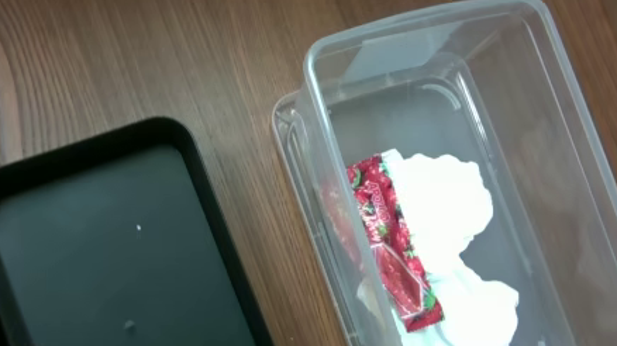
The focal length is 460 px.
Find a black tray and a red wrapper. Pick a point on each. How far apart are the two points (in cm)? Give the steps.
Black tray: at (92, 272), depth ≈ 34.7 cm
Red wrapper: at (402, 272), depth ≈ 34.5 cm
Gap in the image plane ≈ 23.5 cm
Depth gap = 34.7 - 34.5 = 0.2 cm
Distance = √(gap in the image plane² + depth gap²) = √(23.5² + 0.2²) = 23.5 cm
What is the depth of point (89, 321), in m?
0.342
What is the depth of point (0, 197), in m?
0.342
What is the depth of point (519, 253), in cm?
40.5
